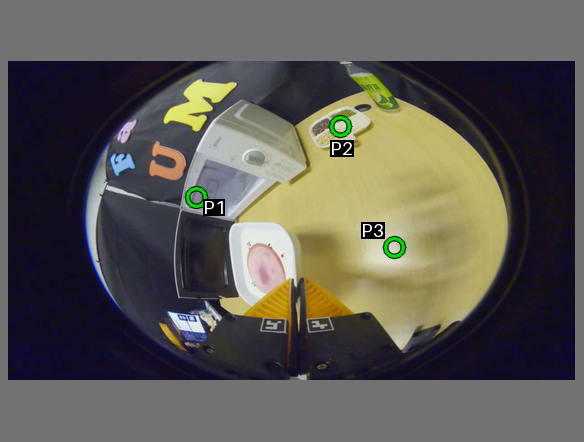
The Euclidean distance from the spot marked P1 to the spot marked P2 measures 486 mm.
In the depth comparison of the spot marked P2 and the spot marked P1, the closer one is the spot marked P2.
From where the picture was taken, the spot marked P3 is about 167 mm away.
